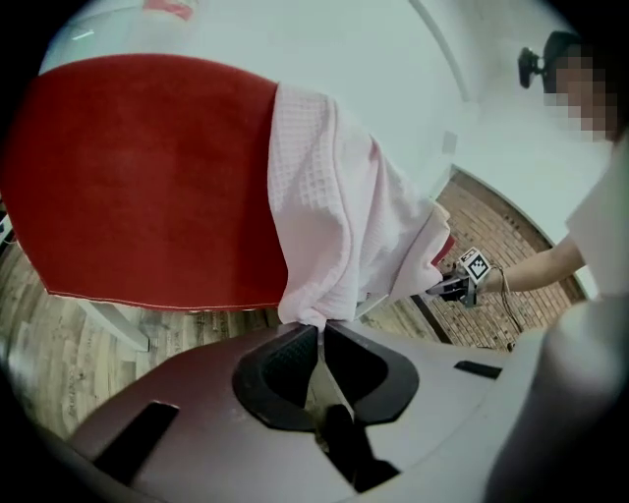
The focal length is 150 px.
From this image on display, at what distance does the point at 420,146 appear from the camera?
1021 millimetres

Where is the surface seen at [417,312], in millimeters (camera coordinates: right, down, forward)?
(1033, 673, 1327)

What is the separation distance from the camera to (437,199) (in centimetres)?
135.0

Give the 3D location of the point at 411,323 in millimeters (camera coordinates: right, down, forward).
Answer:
(879, 712, 1196)

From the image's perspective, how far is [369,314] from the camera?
1.080 meters

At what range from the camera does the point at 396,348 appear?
0.201 ft

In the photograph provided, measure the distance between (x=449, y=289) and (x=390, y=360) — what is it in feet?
1.496

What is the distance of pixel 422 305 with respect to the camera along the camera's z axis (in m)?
1.387

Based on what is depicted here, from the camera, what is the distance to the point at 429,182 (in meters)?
1.252

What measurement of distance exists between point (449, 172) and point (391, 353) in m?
1.933

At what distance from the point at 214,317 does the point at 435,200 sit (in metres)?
2.140

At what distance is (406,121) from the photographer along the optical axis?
818 mm

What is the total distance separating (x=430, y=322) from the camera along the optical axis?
1.281m

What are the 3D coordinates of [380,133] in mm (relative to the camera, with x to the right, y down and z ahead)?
(437, -819, 847)

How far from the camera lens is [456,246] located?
1180 millimetres

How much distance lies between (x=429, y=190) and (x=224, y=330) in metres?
1.983
